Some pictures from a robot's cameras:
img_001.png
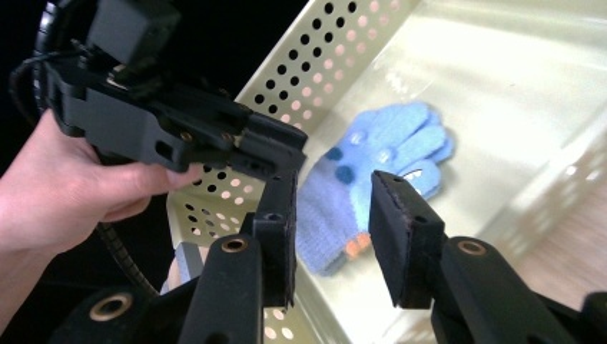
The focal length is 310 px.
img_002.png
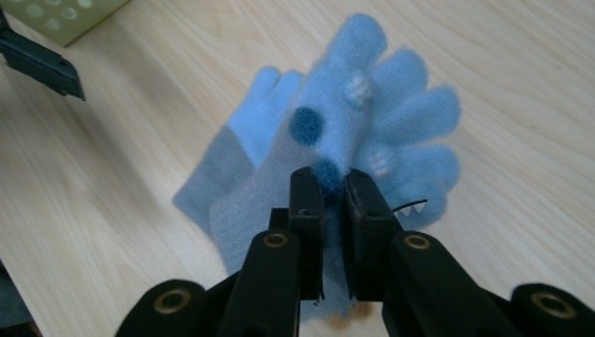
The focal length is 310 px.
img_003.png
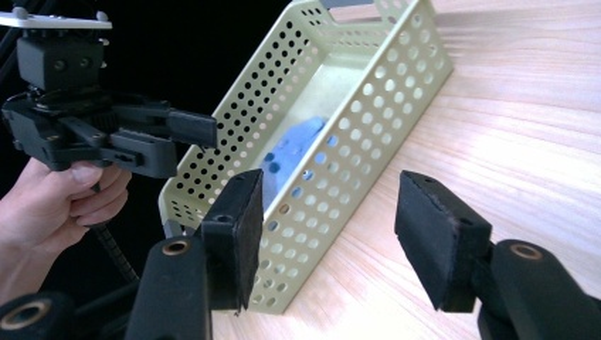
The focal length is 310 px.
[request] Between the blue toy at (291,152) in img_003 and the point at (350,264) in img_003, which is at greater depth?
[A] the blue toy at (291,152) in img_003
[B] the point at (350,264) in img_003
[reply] A
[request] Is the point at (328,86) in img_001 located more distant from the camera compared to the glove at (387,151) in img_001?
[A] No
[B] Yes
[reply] B
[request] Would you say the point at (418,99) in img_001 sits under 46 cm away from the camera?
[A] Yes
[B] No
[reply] A
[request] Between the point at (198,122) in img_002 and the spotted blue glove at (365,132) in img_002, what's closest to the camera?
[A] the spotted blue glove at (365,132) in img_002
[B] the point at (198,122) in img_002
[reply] A
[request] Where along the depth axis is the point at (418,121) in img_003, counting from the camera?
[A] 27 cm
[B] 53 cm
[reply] A
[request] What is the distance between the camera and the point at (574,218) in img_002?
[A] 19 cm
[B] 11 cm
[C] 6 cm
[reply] A
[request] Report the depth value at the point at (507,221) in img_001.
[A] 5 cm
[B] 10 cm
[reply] B
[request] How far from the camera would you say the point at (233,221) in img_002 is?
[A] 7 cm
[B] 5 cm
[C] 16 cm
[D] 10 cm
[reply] D
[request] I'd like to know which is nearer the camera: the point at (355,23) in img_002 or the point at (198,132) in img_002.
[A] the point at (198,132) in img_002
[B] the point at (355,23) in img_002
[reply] B
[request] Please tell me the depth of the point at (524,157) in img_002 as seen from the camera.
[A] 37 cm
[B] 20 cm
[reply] B
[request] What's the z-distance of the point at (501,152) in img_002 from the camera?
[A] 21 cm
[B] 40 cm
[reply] A
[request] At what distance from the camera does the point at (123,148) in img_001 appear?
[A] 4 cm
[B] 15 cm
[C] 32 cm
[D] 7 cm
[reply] B
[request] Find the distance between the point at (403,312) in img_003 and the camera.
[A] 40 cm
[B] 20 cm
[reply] B
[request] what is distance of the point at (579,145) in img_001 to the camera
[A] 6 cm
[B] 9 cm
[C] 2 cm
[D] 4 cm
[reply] B
